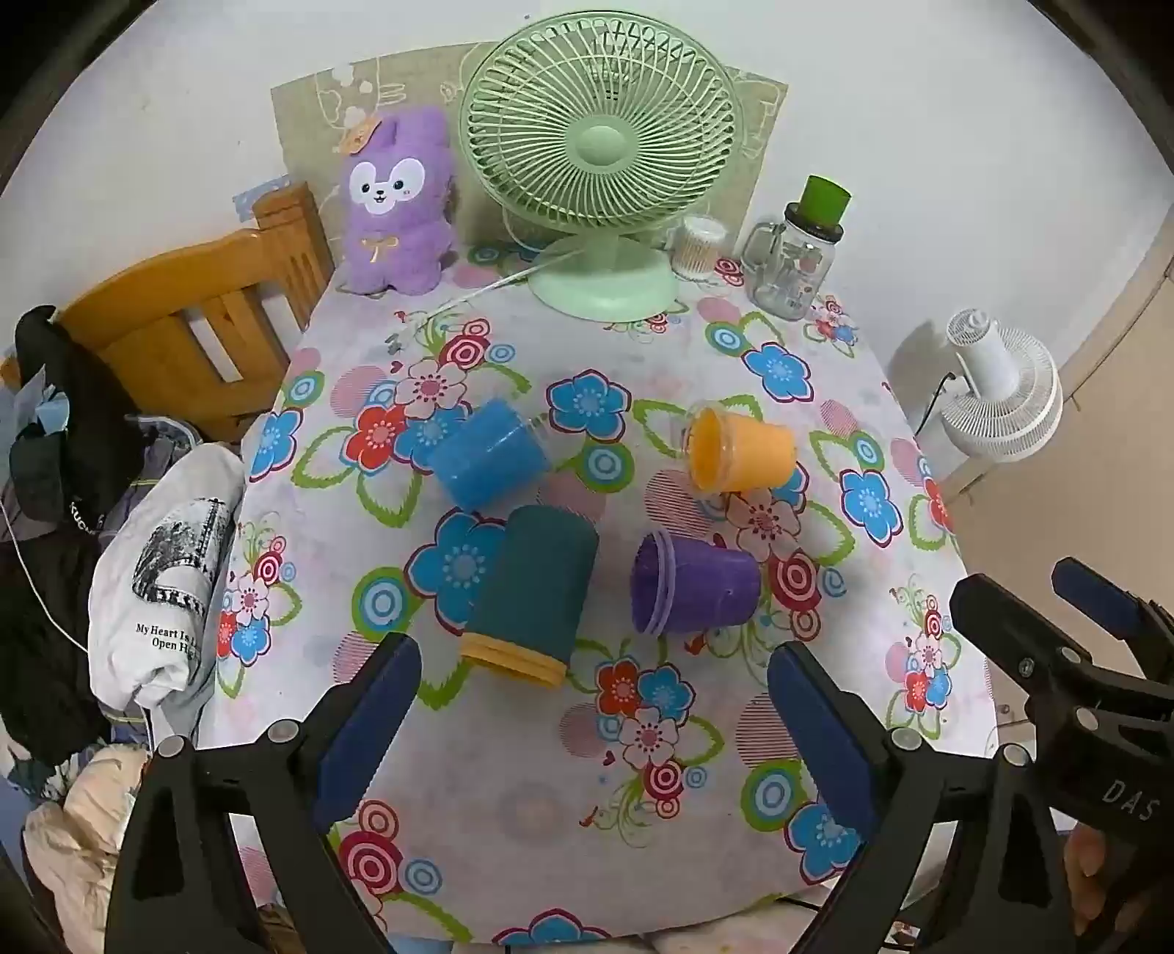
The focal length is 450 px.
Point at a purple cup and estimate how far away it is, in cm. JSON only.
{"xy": [694, 584], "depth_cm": 26.0}
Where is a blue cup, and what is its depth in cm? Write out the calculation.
Position in the image: (490, 456)
Opposite edges: (443, 487), (529, 428)
Apparent size = sqrt((529 - 443)^2 + (487 - 428)^2) = 104 px
True size: about 7.2 cm
Distance = focal length * true size / apparent size = 450 * 7.2 / 104 = 31.2 cm
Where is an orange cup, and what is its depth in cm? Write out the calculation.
Position in the image: (742, 450)
Opposite edges: (739, 413), (742, 492)
Apparent size = sqrt((742 - 739)^2 + (492 - 413)^2) = 79 px
True size: about 6.0 cm
Distance = focal length * true size / apparent size = 450 * 6.0 / 79 = 34.2 cm
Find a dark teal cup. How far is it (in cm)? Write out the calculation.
Position in the image: (533, 588)
Opposite edges: (487, 573), (582, 606)
Apparent size = sqrt((582 - 487)^2 + (606 - 573)^2) = 101 px
True size: about 6.2 cm
Distance = focal length * true size / apparent size = 450 * 6.2 / 101 = 27.6 cm
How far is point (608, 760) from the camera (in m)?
0.267
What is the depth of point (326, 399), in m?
0.377
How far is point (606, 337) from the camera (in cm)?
44.0
